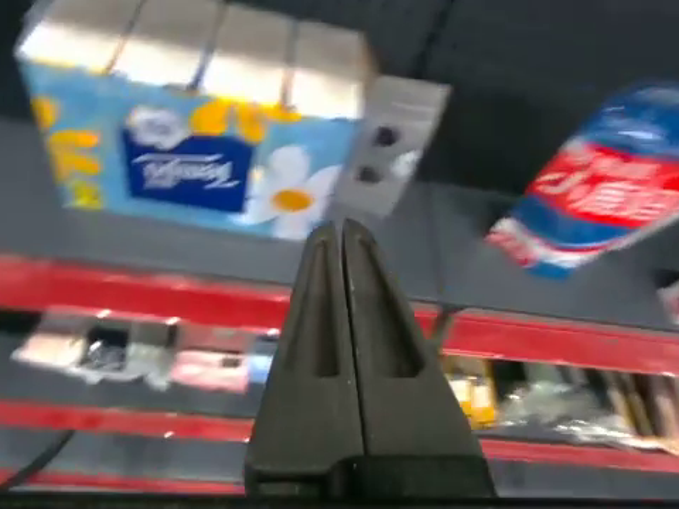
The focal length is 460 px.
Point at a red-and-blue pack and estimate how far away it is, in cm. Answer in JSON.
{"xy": [655, 160], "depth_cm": 33.1}
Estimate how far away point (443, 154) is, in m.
0.514
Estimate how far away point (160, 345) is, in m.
0.728
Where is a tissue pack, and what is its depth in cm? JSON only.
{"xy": [198, 92], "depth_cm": 27.3}
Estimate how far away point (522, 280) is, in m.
0.441
